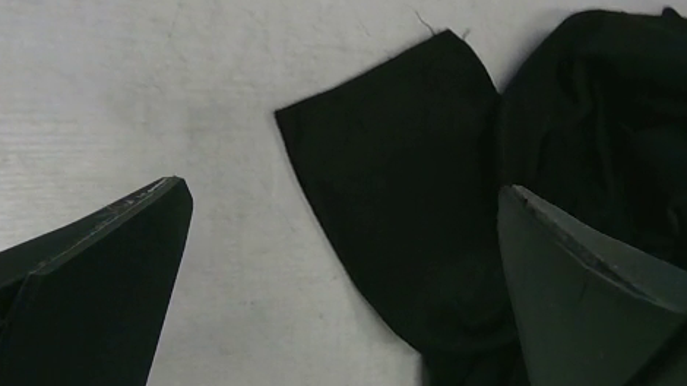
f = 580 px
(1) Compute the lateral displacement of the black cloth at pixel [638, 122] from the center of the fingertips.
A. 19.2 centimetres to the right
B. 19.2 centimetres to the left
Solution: A
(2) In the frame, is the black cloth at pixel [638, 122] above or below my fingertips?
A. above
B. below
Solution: A
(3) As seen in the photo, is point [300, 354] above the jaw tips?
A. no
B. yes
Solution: A
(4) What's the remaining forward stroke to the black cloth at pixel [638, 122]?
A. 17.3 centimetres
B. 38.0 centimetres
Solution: A
